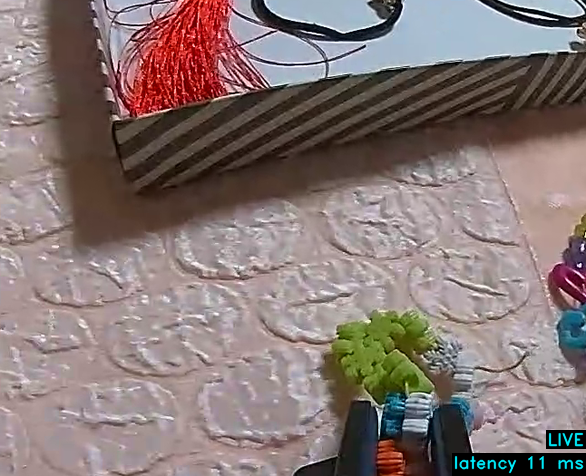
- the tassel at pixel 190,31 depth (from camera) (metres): 0.214
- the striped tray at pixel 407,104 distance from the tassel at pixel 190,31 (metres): 0.093
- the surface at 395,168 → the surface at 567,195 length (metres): 0.070
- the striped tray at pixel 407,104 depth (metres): 0.189
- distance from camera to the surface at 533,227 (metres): 0.190
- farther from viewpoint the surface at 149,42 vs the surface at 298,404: surface at 149,42
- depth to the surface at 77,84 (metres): 0.208
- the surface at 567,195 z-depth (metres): 0.200
